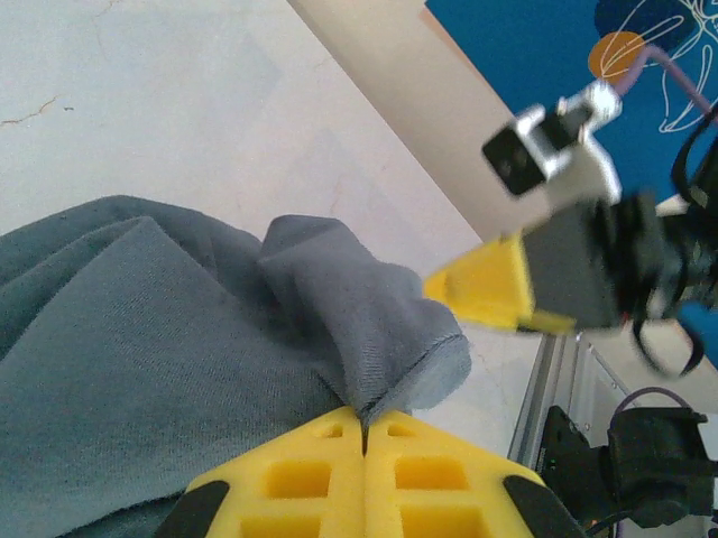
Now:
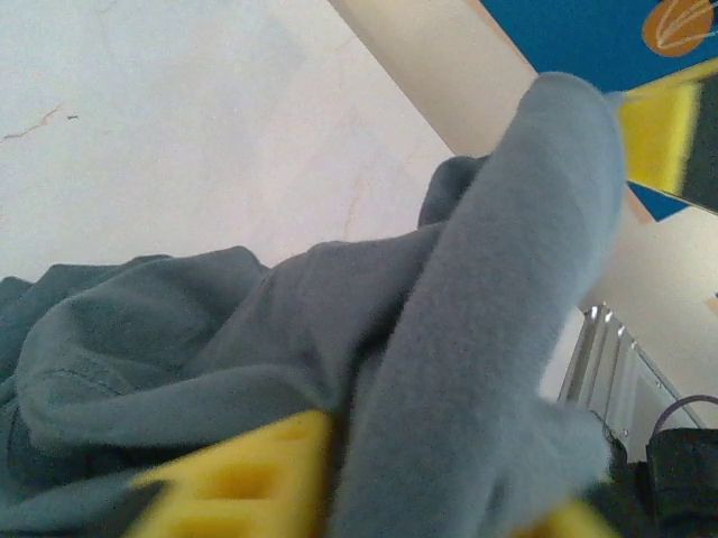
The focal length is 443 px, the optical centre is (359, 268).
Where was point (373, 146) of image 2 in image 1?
[348, 155]
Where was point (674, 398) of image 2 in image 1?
[627, 395]
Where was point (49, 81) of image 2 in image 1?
[46, 74]
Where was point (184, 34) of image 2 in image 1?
[173, 43]
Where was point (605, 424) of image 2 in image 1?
[568, 418]
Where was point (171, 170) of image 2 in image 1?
[161, 163]
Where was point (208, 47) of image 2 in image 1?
[195, 56]
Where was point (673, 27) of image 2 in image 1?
[614, 59]
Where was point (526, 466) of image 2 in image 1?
on the gripper
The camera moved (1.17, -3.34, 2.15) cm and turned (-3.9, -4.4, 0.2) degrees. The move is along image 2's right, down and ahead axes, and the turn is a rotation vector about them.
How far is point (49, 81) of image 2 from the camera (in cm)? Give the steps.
In image 1: (46, 74)
Lens distortion: small
Corrected for the turn = (46, 74) rotated by (3.9, 4.4, -0.2) degrees = (85, 49)
Parallax in x = 85 − 49 = 36 px
Pixels from centre = 85 − 359 = -274 px
Depth = (focal length × move right − pixels from centre × move ahead) ÷ parallax = (443 × 1.17 − (-274) × 2.15) ÷ 36 = (518.31 − (-589.1)) ÷ 36 = 1107.41 ÷ 36 = 30.8 cm
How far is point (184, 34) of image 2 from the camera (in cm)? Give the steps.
In image 1: (173, 43)
Lens distortion: small
Corrected for the turn = (173, 43) rotated by (3.9, 4.4, -0.2) degrees = (205, 12)
Parallax in y = 12 − 34 = -22 px
Pixels from centre = 12 − 268 = -256 px
Depth = (focal length × move down − pixels from centre × move ahead) ÷ parallax = (443 × (-3.34) − (-256) × 2.15) ÷ (-22) = (-1479.62 − (-550.4)) ÷ (-22) = -929.22 ÷ (-22) = 42.2 cm
